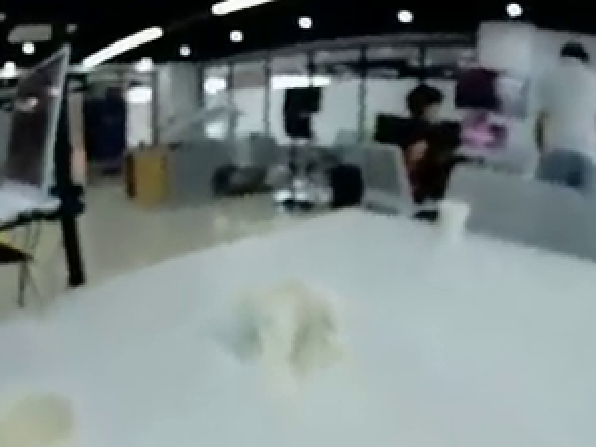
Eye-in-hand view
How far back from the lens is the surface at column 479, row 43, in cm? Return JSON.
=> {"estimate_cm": 455.1}
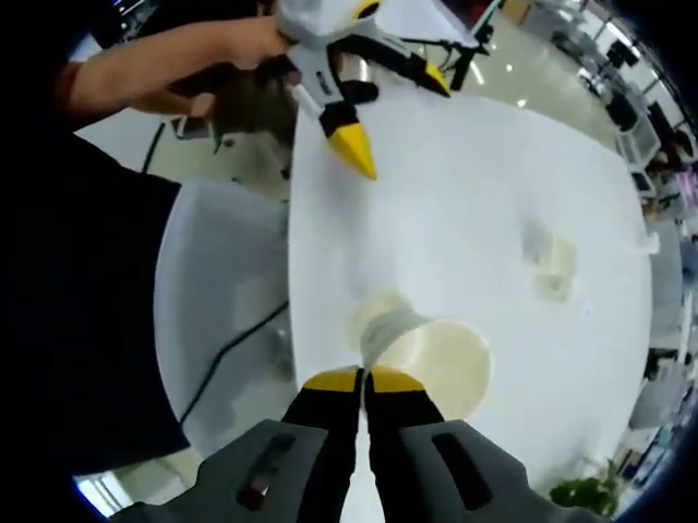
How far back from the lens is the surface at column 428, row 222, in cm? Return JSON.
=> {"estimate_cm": 33.4}
